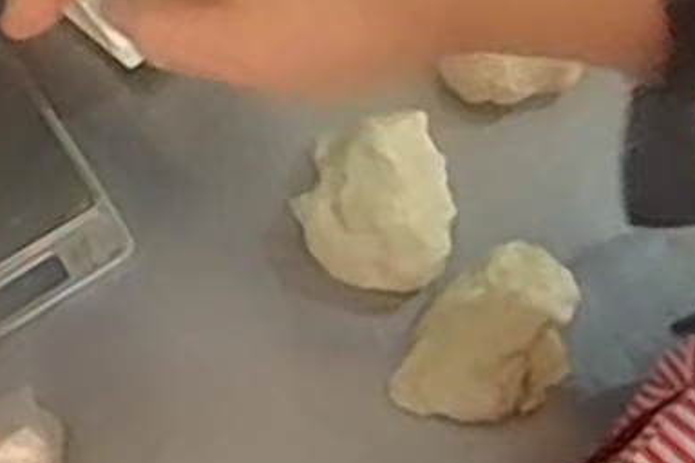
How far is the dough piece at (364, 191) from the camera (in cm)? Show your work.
Edges: (377, 114), (376, 293)
Real size ≈ 7.9 cm
Apparent size = √((377 − 376)² + (293 − 114)²) = 179 px
Focal length ≈ 1350 px
Depth = focal length × real size / apparent size = 1350 × 7.9 / 179 = 59.6 cm
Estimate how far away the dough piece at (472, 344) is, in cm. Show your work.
Edges: (392, 371), (569, 370)
Real size ≈ 7.6 cm
Apparent size = √((569 − 392)² + (371 − 370)²) = 177 px
Depth = focal length × real size / apparent size = 1350 × 7.6 / 177 = 58.0 cm
